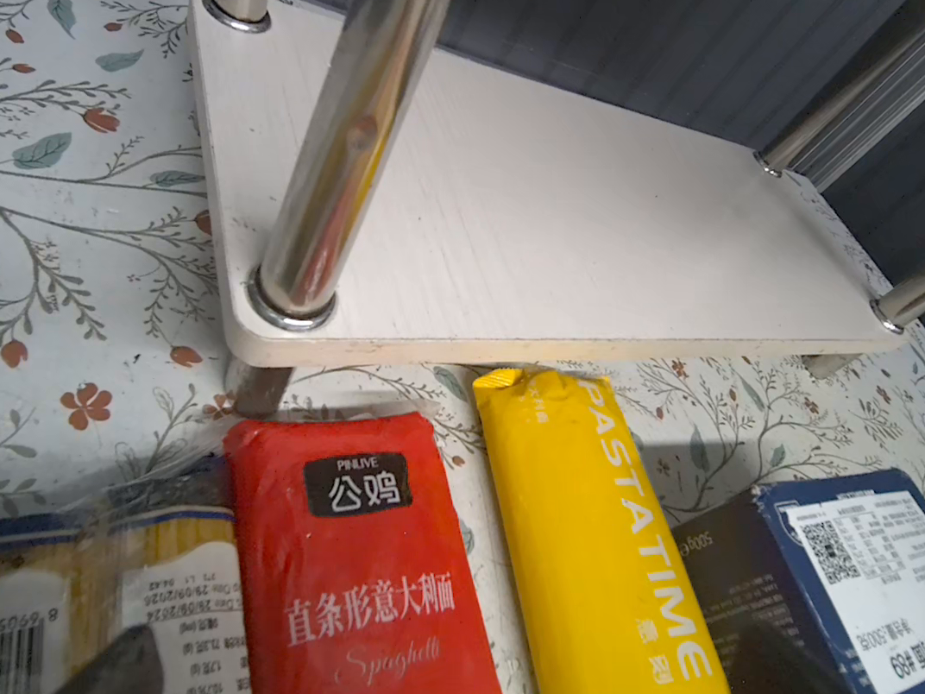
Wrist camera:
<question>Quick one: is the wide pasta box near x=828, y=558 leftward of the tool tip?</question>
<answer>no</answer>
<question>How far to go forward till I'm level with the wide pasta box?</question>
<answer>106 millimeters</answer>
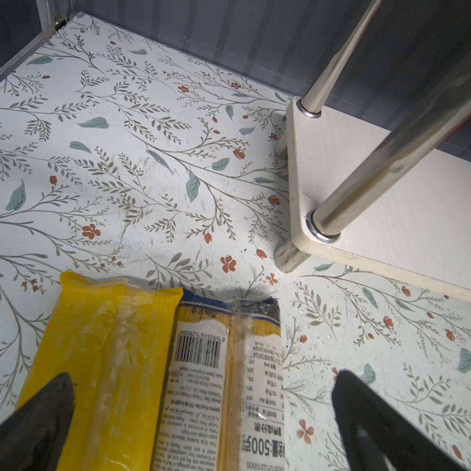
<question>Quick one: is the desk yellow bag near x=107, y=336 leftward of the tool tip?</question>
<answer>yes</answer>
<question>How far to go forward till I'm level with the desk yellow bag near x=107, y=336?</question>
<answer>66 millimeters</answer>
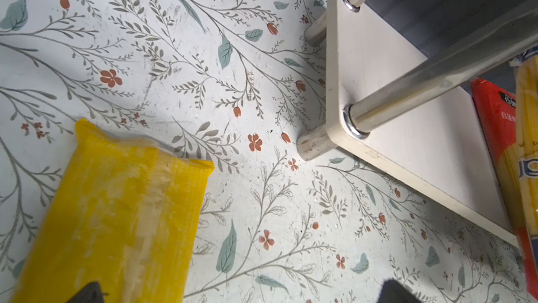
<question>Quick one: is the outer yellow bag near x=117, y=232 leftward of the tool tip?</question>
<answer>yes</answer>
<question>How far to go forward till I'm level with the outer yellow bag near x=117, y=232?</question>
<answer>50 millimeters</answer>
